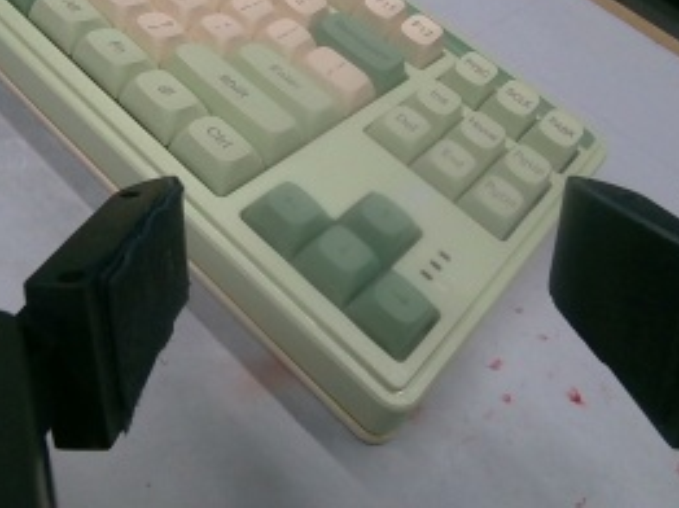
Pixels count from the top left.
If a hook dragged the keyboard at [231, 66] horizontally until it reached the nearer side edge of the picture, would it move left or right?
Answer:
left
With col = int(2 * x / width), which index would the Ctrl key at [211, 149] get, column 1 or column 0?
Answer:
column 0
